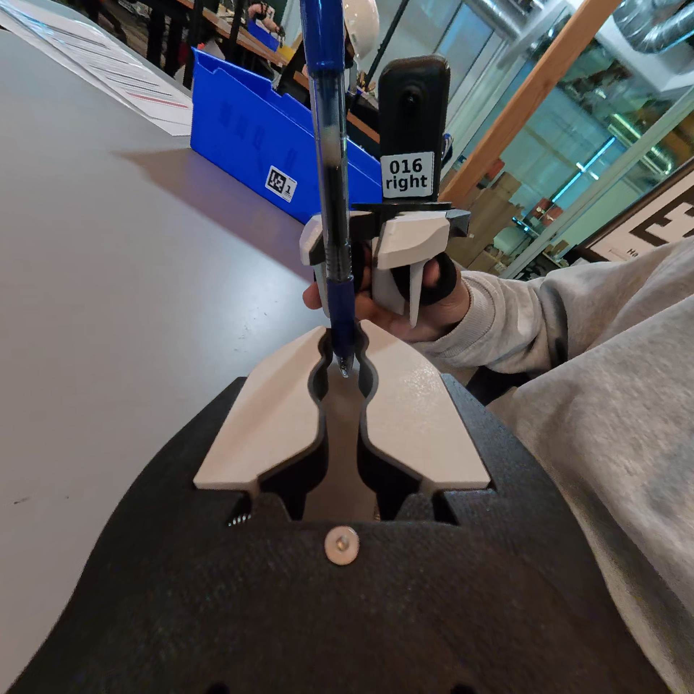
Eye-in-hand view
Input: What is the distance between the camera and point column 257, row 400?
1. 4 cm
2. 8 cm
Output: 2
Input: Find out if point column 330, row 279 is farther than 5 cm from the camera
1. No
2. Yes
Output: 2
Input: Estimate how far from the lens point column 342, row 622 is.
1. 4 cm
2. 7 cm
3. 2 cm
Output: 1
